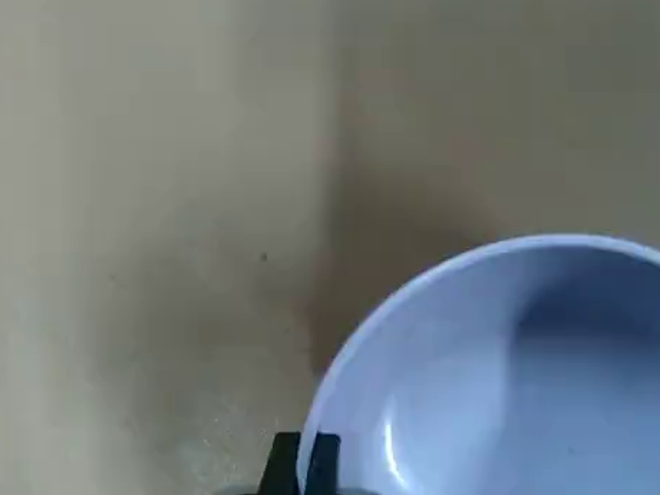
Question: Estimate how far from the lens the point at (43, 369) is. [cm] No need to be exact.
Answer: 19

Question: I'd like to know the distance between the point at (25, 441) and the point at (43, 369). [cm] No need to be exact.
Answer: 3

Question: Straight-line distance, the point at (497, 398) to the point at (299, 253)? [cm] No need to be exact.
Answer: 8

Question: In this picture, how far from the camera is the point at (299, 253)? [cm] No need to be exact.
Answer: 19

